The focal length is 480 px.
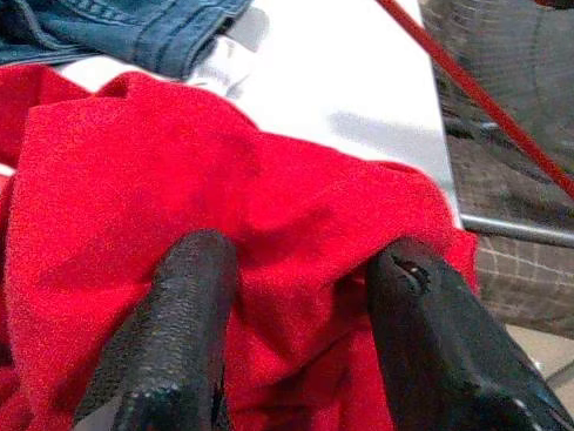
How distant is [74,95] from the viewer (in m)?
0.209

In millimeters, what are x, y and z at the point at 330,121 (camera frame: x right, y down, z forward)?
(27, -58, 303)

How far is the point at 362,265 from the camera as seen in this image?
0.098m

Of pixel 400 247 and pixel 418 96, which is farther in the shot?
pixel 418 96

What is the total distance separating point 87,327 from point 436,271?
0.061 meters

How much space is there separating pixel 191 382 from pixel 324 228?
4.7 centimetres

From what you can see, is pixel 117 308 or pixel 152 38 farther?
pixel 152 38

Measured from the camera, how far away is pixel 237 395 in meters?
0.104

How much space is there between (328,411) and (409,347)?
40mm

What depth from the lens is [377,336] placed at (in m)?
0.091

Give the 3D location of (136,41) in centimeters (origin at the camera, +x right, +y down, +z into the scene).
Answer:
(-8.2, -9.4, 25.6)

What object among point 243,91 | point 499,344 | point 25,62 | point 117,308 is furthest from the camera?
point 243,91

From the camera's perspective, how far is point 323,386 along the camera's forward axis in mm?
106

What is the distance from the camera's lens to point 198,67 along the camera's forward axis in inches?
11.27

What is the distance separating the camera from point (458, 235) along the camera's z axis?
0.117 metres

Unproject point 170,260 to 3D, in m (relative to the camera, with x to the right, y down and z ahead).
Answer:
(-0.021, 0.008, 0.085)

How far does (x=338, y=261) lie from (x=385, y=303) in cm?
1.2

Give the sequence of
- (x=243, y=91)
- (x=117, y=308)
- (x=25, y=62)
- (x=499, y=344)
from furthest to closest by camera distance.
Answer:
(x=243, y=91) > (x=25, y=62) > (x=117, y=308) > (x=499, y=344)

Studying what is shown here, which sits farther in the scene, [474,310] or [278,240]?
[278,240]

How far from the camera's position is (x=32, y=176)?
9.4 centimetres

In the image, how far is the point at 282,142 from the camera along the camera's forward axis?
119 millimetres

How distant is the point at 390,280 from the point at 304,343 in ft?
0.083
